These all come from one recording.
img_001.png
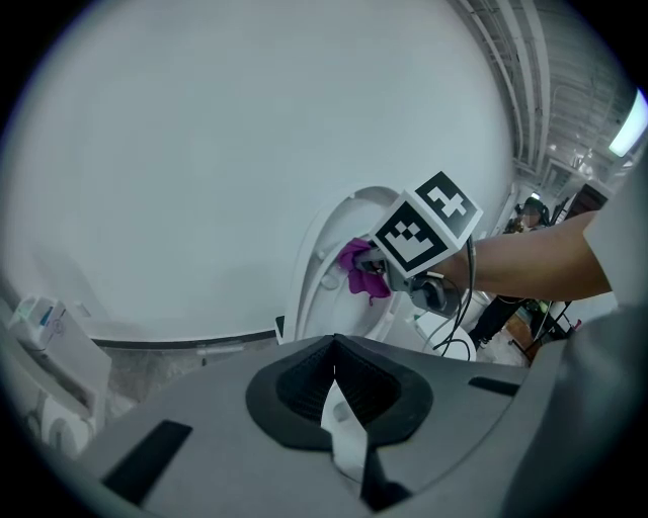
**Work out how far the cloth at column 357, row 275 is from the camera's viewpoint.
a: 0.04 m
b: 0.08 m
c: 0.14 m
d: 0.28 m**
d

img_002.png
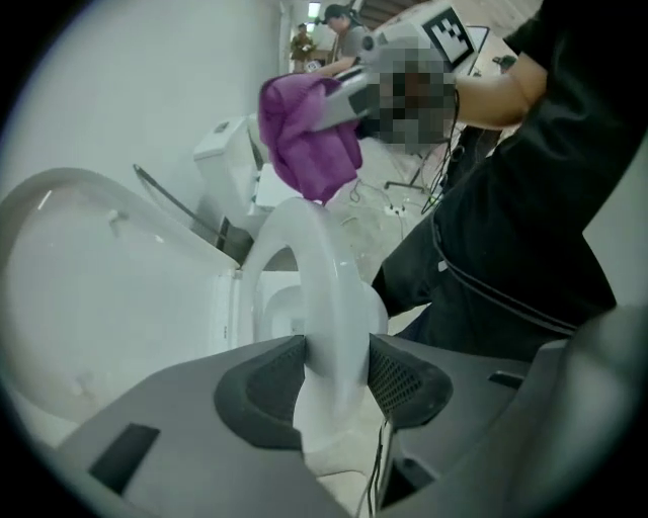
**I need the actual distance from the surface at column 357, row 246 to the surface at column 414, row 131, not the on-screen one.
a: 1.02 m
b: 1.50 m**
a

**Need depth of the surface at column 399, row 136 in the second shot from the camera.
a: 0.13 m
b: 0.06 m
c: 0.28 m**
a

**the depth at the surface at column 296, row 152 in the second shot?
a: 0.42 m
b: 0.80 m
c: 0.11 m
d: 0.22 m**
c

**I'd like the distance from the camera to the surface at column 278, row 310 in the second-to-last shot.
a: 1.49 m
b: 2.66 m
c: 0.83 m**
c

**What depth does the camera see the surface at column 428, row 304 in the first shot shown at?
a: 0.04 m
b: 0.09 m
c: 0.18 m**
c

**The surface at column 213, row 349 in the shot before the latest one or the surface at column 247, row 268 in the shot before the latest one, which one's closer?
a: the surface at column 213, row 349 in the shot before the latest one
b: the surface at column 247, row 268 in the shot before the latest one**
b

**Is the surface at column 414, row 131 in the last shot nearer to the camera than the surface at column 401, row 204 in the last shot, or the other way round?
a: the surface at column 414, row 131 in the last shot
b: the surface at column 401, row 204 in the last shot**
a

